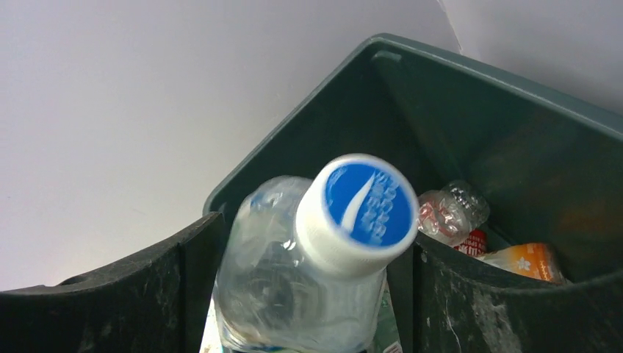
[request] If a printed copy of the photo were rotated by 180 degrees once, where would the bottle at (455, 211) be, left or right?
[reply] Left
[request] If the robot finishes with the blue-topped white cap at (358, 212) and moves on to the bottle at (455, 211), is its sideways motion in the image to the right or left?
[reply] Right
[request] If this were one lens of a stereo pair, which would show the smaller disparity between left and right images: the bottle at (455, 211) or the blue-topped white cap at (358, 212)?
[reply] The bottle
